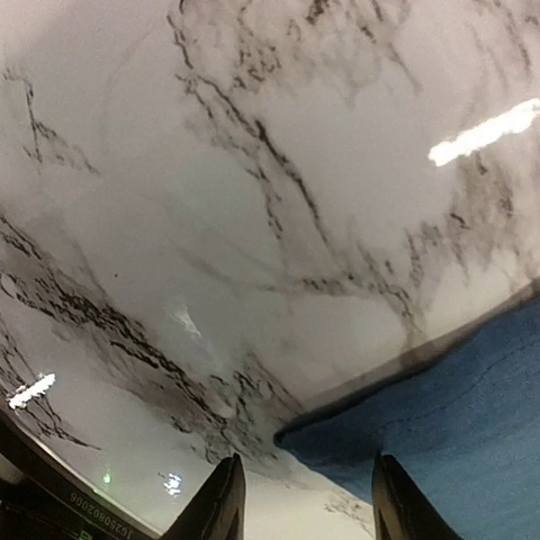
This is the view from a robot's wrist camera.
Q: What's the left-right separation from the fingertips to the navy cloth at (527, 433)?
[A] left 2.7 inches [B] right 2.7 inches
A: B
Q: Along the approach vector, what's the offset from the TCP to the navy cloth at (527, 433) in inches?
A: 0.2 inches.
Q: From the gripper's perspective, how far above or below its aim is the navy cloth at (527, 433) in inches?
A: Up 0.1 inches.
